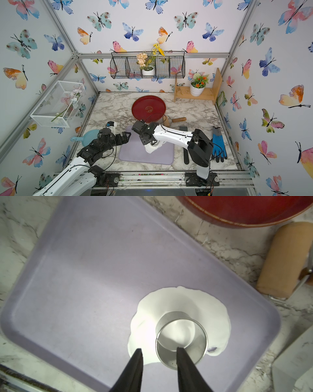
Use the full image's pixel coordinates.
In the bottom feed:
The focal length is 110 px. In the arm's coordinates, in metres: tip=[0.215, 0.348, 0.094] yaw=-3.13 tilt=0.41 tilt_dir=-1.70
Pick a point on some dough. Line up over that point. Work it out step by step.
Dough: pixel (147, 314)
Going straight down, the gripper lands at: (154, 323)
Gap right in the image ~ -0.012 m
Gap up in the image ~ 0.012 m
Image right, in the arm's axes = (cos(yaw), sin(yaw)) = (cos(-3.13), sin(-3.13)) = (-1.000, -0.012)
Image up, in the arm's axes = (-sin(yaw), cos(yaw)) = (0.012, -1.000)
Move = gap right * image right + gap up * image up = -0.012 * (-1.000, -0.012) + 0.012 * (0.012, -1.000) = (0.012, -0.012) m
Goal = tip + move = (0.215, 0.348) + (0.012, -0.012) = (0.227, 0.336) m
Length of the move = sqrt(0.012**2 + (-0.012)**2) = 0.017 m
Lined up before moving (within 0.02 m)? 0.017 < 0.02, so yes
